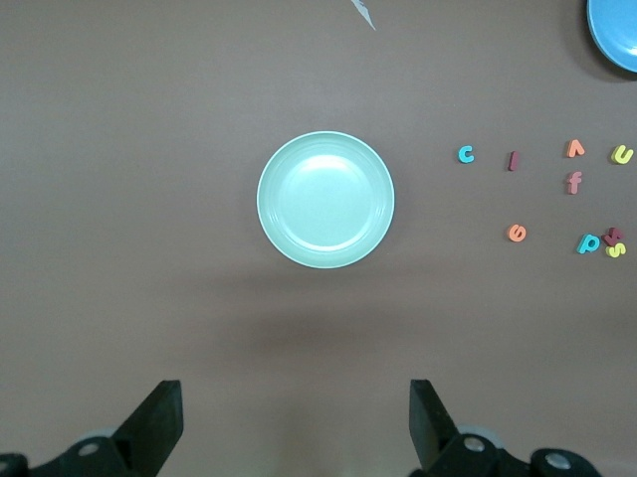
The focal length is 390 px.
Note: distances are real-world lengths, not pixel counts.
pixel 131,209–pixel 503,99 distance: 22.6 inches.
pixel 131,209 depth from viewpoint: 22.7 inches.
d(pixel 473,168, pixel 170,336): 21.1 inches.
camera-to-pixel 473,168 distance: 22.6 inches.
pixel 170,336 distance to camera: 24.0 inches.
